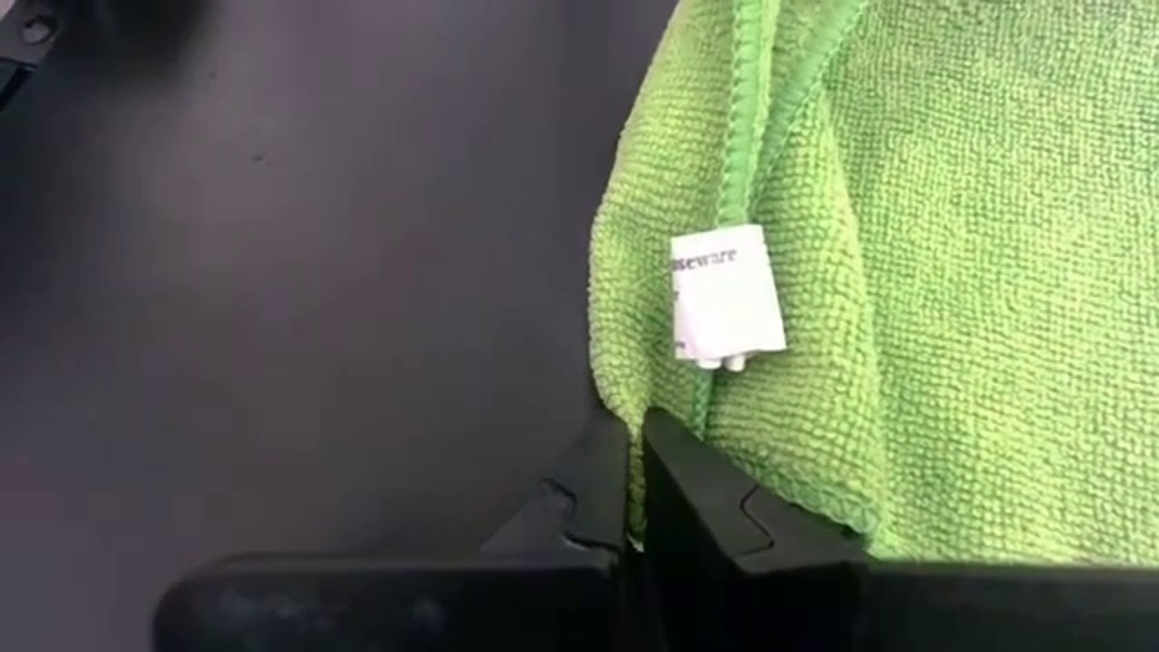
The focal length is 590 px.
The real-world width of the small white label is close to 0.02 meters.
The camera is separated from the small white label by 0.10 meters.
